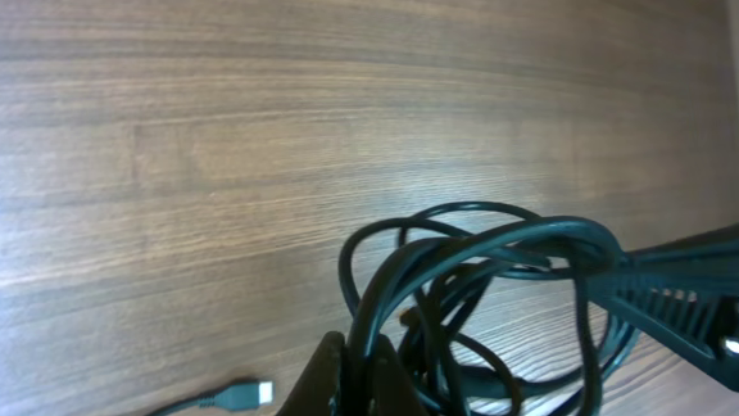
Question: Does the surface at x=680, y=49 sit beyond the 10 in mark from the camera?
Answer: yep

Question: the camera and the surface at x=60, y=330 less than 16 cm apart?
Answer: nope

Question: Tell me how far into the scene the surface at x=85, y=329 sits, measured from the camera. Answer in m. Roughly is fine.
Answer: 0.26 m

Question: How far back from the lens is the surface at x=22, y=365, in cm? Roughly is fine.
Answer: 25 cm

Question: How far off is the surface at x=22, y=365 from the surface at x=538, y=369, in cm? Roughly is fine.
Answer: 46 cm

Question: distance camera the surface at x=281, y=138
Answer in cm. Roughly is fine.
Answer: 33 cm

